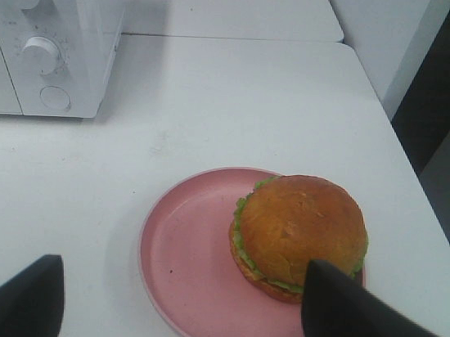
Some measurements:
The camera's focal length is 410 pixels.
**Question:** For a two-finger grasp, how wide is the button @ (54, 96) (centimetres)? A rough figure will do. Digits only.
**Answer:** 4

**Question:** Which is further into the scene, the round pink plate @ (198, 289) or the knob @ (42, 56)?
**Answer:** knob

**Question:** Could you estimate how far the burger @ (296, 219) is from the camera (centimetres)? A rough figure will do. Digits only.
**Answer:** 31

